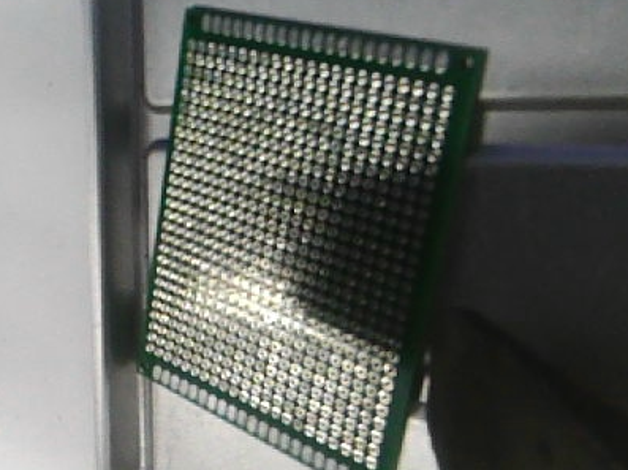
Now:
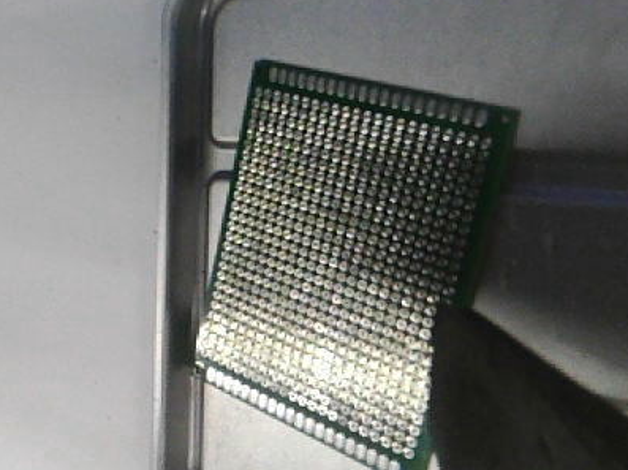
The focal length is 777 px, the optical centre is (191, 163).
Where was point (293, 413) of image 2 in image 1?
[245, 416]
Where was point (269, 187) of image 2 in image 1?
[208, 156]
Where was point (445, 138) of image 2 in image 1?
[400, 89]
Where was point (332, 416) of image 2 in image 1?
[287, 420]
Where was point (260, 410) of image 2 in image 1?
[210, 412]
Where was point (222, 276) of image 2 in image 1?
[163, 260]
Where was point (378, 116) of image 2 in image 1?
[324, 66]
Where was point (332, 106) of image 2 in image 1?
[273, 58]
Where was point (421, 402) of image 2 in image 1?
[383, 404]
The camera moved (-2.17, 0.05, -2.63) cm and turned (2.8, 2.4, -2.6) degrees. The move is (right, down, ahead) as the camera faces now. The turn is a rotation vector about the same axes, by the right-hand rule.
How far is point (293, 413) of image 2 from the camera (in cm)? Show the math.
Same point in image 1: (245, 416)
Lens distortion: small
With the camera's turn undone = (245, 416) rotated by (-2.8, -2.4, 2.6) degrees = (200, 460)
Disparity in x = 200 − 293 = -93 px
Pixels from centre = 200 − 191 = 9 px
Depth = (focal length × move right − pixels from centre × move ahead) ÷ disparity = (777 × (-2.17) − 9 × (-2.63)) ÷ (-93) = (-1686.09 − (-23.67)) ÷ (-93) = -1662.42 ÷ (-93) = 17.9 cm
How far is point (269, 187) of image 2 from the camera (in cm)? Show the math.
Same point in image 1: (208, 156)
Lens distortion: small
With the camera's turn undone = (208, 156) rotated by (-2.8, -2.4, 2.6) degrees = (175, 194)
Disparity in x = 175 − 269 = -94 px
Pixels from centre = 175 − 191 = -16 px
Depth = (focal length × move right − pixels from centre × move ahead) ÷ disparity = (777 × (-2.17) − (-16) × (-2.63)) ÷ (-94) = (-1686.09 − 42.08) ÷ (-94) = -1728.17 ÷ (-94) = 18.4 cm
